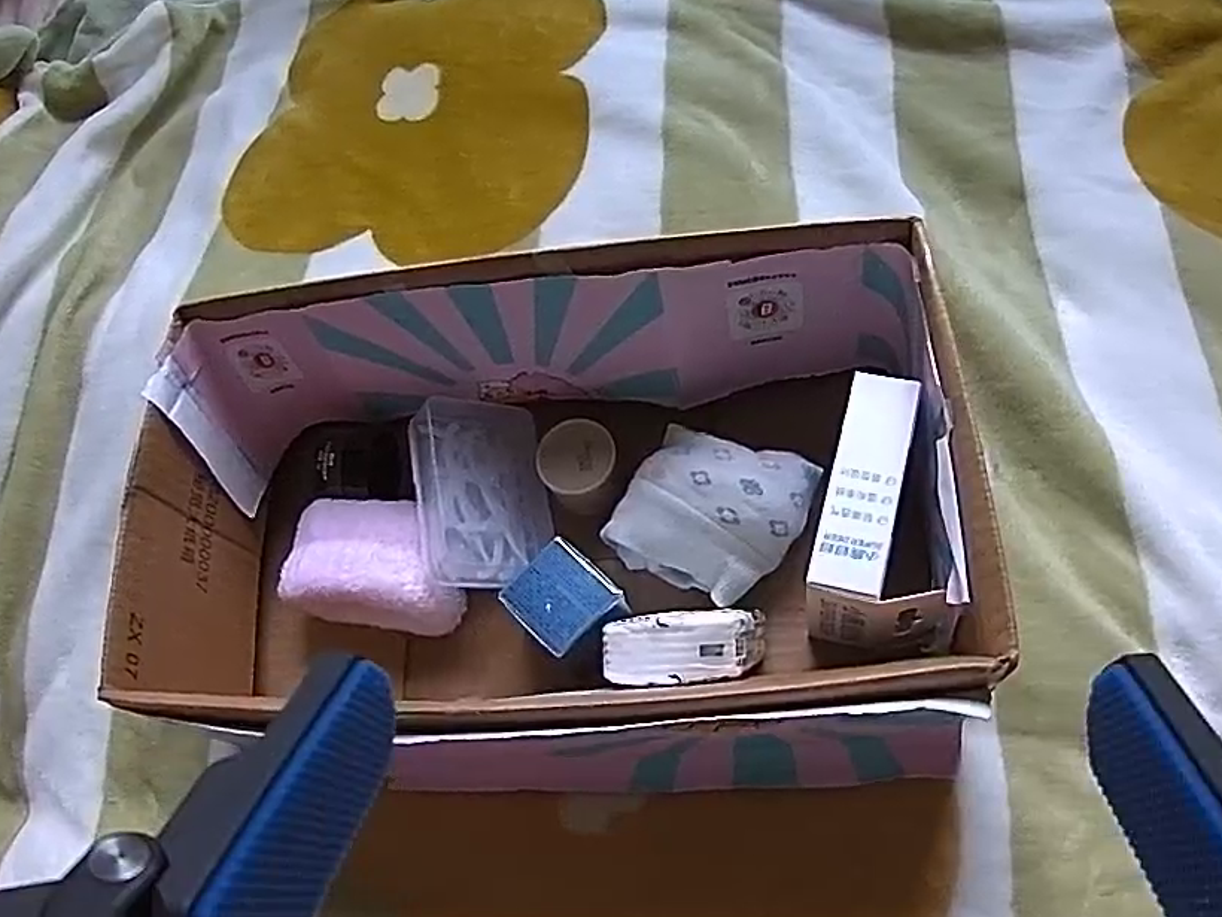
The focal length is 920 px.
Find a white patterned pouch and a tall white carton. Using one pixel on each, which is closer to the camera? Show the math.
White patterned pouch: at (719, 512), depth: about 34.0 cm
Tall white carton: at (868, 504), depth: about 30.5 cm
Depths: 30.5 < 34.0
Closer to the camera: tall white carton
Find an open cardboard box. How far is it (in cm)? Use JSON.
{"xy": [182, 579], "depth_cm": 31.9}
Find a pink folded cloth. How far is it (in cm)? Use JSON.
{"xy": [364, 567], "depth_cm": 34.2}
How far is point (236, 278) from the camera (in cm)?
45.6
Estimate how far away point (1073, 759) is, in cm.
31.4
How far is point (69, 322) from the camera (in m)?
0.434
